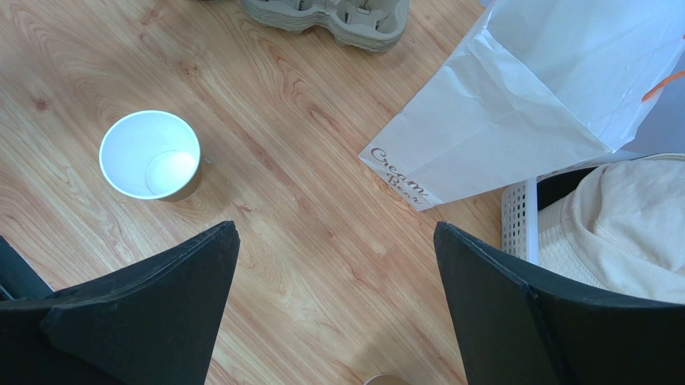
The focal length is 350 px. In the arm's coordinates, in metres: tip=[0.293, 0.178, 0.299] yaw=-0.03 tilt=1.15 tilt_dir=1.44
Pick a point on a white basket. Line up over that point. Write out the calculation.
White basket: pixel (519, 197)
Where the gripper would land: (287, 262)
Gap right in the picture ≈ 0.276 m
Gap up in the picture ≈ 0.078 m
Picture right, in the arm's axes = (cos(yaw), sin(yaw)) = (cos(-0.03), sin(-0.03)) = (1.000, -0.030)
Picture up, in the arm's axes = (-sin(yaw), cos(yaw)) = (0.030, 1.000)
Move = gap right × picture right + gap up × picture up = 0.276 × (1.000, -0.030) + 0.078 × (0.030, 1.000) = (0.278, 0.070) m
New position = tip + move = (0.293, 0.178) + (0.278, 0.070) = (0.571, 0.248) m
Distance to move = √(0.278² + 0.070²) = 0.287 m
Lined up before moving (within 0.02 m)? 0.287 ≥ 0.02, so no
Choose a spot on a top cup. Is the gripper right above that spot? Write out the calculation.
Top cup: pixel (151, 145)
Where the gripper would land: (287, 262)
Gap right in the picture ≈ -0.157 m
Gap up in the picture ≈ 0.124 m
Picture right, in the arm's axes = (cos(yaw), sin(yaw)) = (cos(-0.03), sin(-0.03)) = (1.000, -0.030)
Picture up, in the arm's axes = (-sin(yaw), cos(yaw)) = (0.030, 1.000)
Move = gap right × picture right + gap up × picture up = -0.157 × (1.000, -0.030) + 0.124 × (0.030, 1.000) = (-0.153, 0.129) m
New position = tip + move = (0.293, 0.178) + (-0.153, 0.129) = (0.140, 0.307) m
Distance to move = √((-0.153)² + 0.129²) = 0.200 m
Lined up (within 0.02 m)? 0.200 ≥ 0.02, so no
